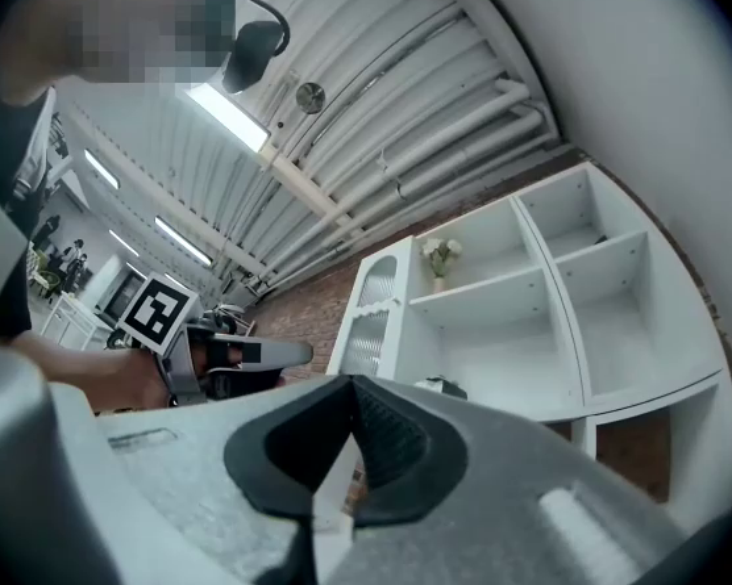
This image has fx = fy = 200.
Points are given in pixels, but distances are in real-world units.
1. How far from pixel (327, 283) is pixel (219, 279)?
3.54 metres
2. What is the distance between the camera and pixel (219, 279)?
3.94 metres
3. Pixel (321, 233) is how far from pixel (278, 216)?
0.83 metres
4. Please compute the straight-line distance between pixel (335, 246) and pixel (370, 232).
0.45 metres
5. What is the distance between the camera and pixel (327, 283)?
2.05 metres
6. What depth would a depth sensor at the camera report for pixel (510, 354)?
0.56 metres
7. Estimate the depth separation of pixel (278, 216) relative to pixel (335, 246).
0.31 metres
